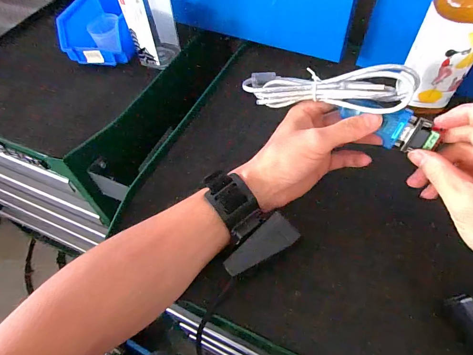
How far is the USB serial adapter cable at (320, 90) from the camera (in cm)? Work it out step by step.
Edges: (242, 88), (419, 81)
True size ≈ 16.7 cm
Size in the image = sqrt((419 - 242)^2 + (88 - 81)^2) = 177 px
Focal length ≈ 310 px
Depth = focal length * true size / size in the image = 310 * 16.7 / 177 = 29.2 cm
